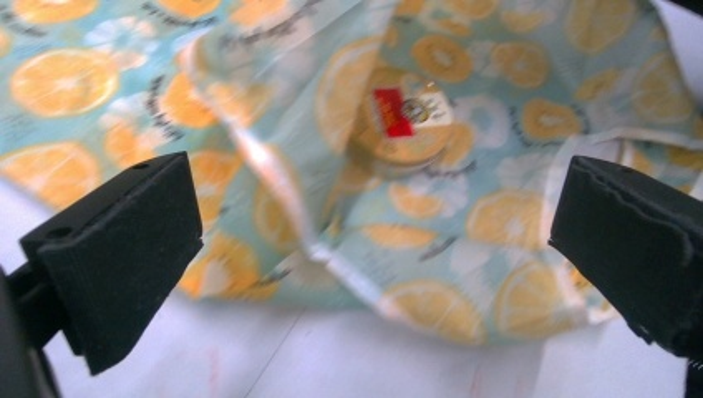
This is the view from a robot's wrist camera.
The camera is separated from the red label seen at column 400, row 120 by 213 millimeters.
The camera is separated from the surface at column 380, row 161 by 205 millimeters.
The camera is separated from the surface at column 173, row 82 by 224 millimeters.
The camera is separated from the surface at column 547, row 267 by 169 millimeters.
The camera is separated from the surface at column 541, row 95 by 274 millimeters.
